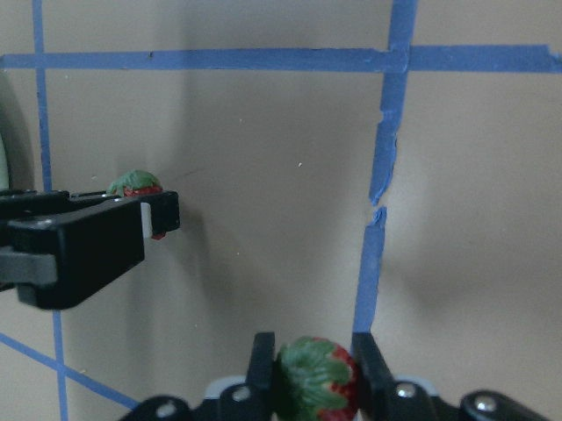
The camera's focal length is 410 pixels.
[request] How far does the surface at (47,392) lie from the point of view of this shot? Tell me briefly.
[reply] 34.3 centimetres, roughly.
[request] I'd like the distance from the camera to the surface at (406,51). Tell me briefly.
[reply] Maybe 17.0 centimetres.
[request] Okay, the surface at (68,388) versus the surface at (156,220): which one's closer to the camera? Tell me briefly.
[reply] The surface at (156,220) is closer.
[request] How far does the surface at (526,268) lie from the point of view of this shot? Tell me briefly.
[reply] The depth is 16.4 centimetres.
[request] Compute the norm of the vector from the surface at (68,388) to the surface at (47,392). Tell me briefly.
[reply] They're about 3.3 centimetres apart.
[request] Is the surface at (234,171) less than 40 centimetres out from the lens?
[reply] yes
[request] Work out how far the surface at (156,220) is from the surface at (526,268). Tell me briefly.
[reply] Straight line: 16.9 centimetres.
